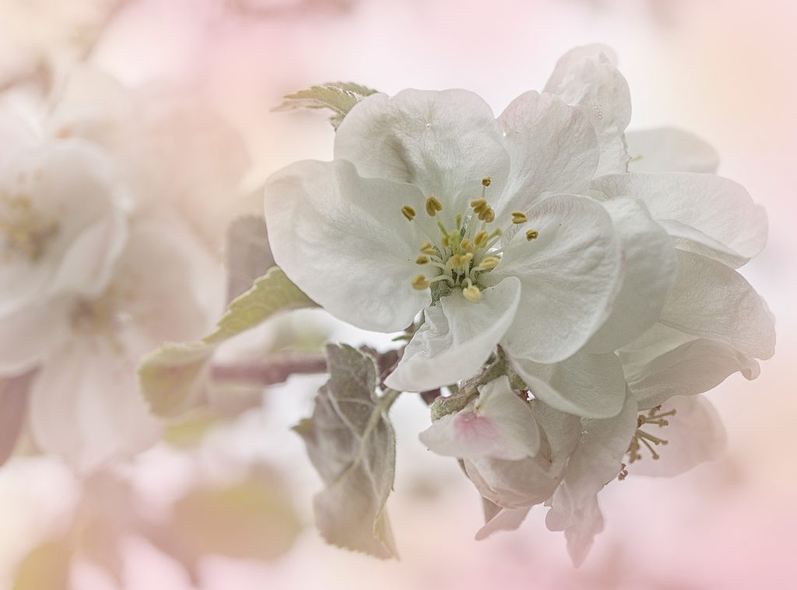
The cluster of blossoms @ (535,282): less than 8 centimetres from camera?
Answer:
no
Am I right that the curved white petal @ (427,143) is closer to the camera than the small green leaflet @ (353,454), or not?
Answer:
yes
How far away from the viewer does the white petal @ (347,241) sit? Measure in centimeters. Leave out the unit.
Answer:
14.0
How far from the camera would you say the apple blossom flower @ (454,229) is? Measure in centimeters. Leave out the unit.
Answer:
14.7
what depth is the flower center @ (461,247) at
Measure in centimeters. Leave out the unit.
Answer:
14.2
Which is the more distant of point (605,342) and point (26,92)?
Answer:
point (26,92)
I'm trying to figure out if point (598,181) or point (76,301) is closer to the camera. Which?
Answer:
point (598,181)
